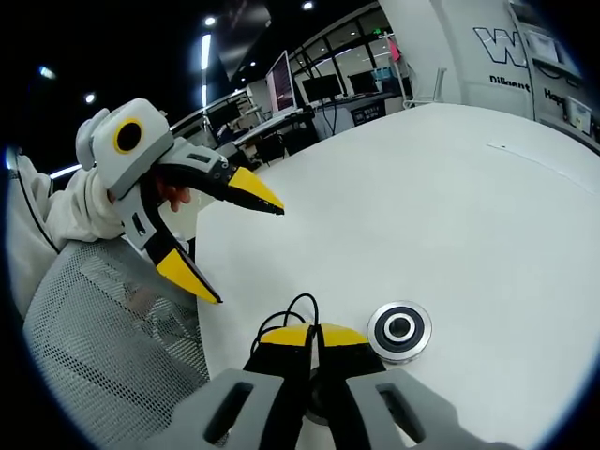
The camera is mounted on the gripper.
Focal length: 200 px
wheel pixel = (x=399, y=330)
